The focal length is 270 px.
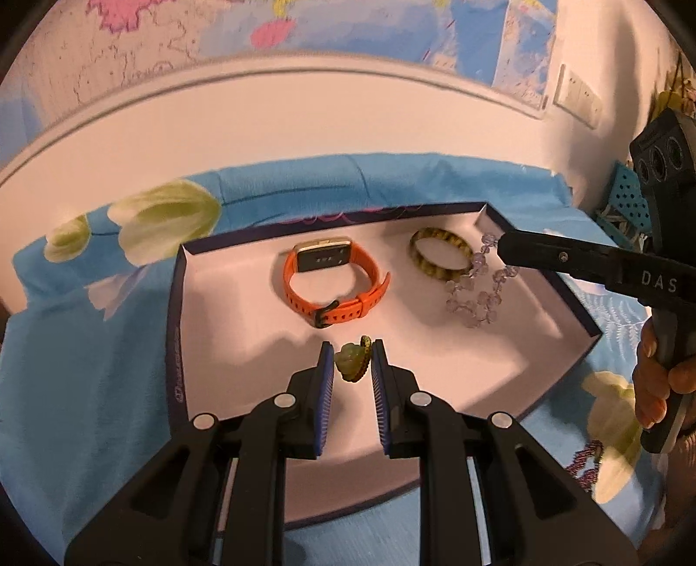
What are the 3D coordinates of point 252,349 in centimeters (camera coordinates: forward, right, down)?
(15.2, -6.0, 4.2)

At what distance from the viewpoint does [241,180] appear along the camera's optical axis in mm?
227

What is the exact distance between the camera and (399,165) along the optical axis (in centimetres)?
27.9

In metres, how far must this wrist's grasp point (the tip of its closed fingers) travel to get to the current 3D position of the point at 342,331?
0.04

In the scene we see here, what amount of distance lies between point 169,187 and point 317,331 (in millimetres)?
198

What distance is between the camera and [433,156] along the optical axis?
29.7cm

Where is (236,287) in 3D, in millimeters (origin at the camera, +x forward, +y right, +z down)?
(182, -82, 5)

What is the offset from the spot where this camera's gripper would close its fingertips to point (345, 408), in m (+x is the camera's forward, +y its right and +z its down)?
(0.005, -0.003, 0.035)

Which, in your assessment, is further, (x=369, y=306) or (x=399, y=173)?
(x=399, y=173)

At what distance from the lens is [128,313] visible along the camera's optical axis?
0.496 ft

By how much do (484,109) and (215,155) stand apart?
1.096 feet

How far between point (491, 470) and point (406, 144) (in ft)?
1.03

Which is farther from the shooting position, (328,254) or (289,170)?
(289,170)

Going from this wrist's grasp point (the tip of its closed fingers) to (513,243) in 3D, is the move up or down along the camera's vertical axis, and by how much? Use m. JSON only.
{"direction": "up", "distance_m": 0.055}

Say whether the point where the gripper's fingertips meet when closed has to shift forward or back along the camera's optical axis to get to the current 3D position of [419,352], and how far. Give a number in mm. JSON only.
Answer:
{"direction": "forward", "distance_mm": 34}

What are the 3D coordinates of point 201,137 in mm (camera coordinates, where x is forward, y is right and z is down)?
(195, -139, -132)

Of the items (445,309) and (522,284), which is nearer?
(445,309)

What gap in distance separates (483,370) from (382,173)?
0.716ft

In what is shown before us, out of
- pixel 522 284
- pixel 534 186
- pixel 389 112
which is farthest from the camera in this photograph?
pixel 534 186

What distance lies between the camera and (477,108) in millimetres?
269

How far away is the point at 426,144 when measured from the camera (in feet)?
0.95

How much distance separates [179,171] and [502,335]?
0.32 metres

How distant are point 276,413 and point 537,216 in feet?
1.38

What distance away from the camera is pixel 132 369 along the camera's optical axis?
4.94 inches

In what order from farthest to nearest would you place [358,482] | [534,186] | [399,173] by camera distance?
[534,186]
[399,173]
[358,482]

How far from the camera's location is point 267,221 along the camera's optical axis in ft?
0.83

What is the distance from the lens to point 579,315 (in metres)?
0.17
